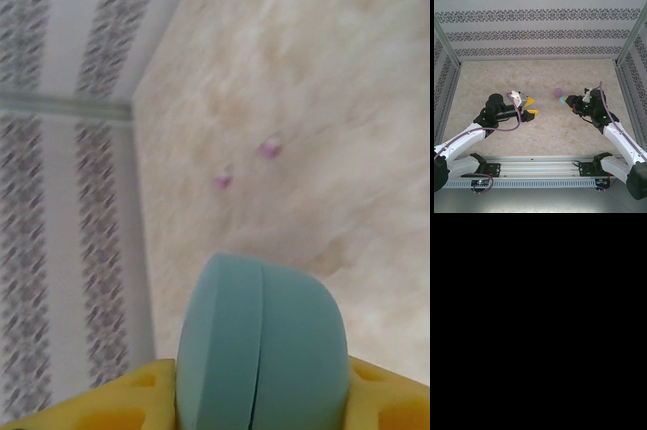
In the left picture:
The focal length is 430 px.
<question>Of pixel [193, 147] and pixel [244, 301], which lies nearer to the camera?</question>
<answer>The closer one is pixel [244, 301].</answer>
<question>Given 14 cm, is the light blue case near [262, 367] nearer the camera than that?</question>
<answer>Yes</answer>
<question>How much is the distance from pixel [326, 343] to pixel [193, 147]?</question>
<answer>It's about 54 cm.</answer>
